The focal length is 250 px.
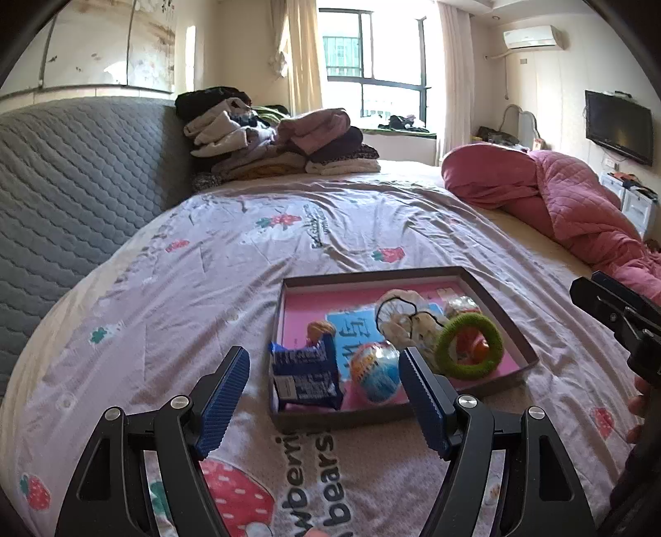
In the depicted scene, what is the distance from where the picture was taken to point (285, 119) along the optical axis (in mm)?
1072

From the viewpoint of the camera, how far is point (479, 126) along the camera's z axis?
7.665ft

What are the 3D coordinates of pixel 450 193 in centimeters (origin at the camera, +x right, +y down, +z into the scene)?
(44.4, -32.2, 79.6)

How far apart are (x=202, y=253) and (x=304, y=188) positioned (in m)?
0.487

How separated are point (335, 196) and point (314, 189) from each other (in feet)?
0.346

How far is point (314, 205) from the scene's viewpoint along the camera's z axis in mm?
714

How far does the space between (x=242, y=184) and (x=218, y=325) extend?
918 millimetres

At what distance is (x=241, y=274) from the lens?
17.31 inches

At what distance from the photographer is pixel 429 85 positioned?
253.3cm

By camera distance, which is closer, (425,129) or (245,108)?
(245,108)

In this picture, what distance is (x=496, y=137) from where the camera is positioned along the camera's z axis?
86.14 inches

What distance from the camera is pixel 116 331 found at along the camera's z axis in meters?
0.297

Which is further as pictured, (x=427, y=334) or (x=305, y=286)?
(x=305, y=286)

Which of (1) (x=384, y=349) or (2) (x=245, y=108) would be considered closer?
(1) (x=384, y=349)

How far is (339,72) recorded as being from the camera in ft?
8.216

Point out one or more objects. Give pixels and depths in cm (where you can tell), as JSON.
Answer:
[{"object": "walnut", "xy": [320, 329]}, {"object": "pink quilt", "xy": [574, 207]}, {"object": "shallow cardboard tray", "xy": [374, 276], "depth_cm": 39.6}, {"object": "green fuzzy ring", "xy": [469, 345]}, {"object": "toy egg", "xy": [376, 372], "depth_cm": 20.6}, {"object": "grey padded headboard", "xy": [70, 186]}]

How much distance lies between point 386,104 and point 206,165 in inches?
113.07

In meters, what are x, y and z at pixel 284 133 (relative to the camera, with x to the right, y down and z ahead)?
(-0.216, -0.768, 1.135)
